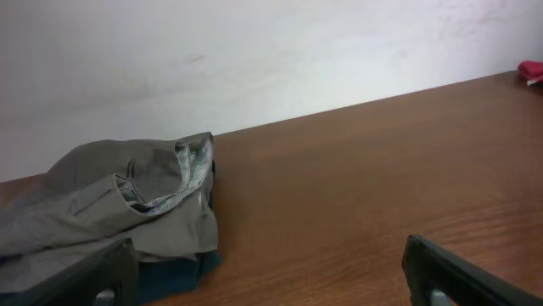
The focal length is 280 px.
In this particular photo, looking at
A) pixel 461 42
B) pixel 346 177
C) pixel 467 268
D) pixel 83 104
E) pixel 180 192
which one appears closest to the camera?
pixel 467 268

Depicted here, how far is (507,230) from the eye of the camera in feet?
0.94

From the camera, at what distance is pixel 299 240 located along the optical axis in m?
0.32

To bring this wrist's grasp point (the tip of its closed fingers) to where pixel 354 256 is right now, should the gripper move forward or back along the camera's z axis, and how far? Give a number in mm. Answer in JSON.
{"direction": "forward", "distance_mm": 197}

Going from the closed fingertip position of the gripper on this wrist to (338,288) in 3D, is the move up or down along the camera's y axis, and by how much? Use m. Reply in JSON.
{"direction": "down", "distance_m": 0.096}

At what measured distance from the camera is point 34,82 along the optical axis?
20.48 inches

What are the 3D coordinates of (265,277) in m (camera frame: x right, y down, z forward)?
(-0.007, 0.128, 0.285)

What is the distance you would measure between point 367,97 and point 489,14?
31.2 centimetres

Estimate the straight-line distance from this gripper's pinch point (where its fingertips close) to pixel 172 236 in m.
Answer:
0.21

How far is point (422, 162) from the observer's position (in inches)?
16.32

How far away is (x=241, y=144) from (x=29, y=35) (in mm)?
423

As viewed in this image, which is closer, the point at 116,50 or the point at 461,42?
the point at 116,50

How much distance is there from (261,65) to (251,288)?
438mm

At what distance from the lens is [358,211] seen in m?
0.35

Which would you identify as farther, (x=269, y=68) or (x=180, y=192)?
(x=269, y=68)

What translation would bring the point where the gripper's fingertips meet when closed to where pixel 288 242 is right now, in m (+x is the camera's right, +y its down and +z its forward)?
(0.020, 0.070, 0.226)

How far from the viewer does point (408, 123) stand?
20.81 inches

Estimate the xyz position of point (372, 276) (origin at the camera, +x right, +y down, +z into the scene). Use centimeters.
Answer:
(9.9, 12.0, 26.8)

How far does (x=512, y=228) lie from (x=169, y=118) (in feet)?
1.93

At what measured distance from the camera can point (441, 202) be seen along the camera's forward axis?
33.8 centimetres

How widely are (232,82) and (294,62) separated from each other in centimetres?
13.8

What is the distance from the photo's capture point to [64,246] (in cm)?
27.6

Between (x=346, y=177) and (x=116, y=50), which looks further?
(x=116, y=50)

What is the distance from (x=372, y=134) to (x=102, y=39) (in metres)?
0.53

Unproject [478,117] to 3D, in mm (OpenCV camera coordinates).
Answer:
(382, -67, 506)

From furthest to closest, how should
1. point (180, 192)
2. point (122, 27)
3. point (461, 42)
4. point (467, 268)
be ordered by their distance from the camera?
point (461, 42) > point (122, 27) > point (180, 192) > point (467, 268)

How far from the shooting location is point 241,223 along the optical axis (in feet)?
1.19
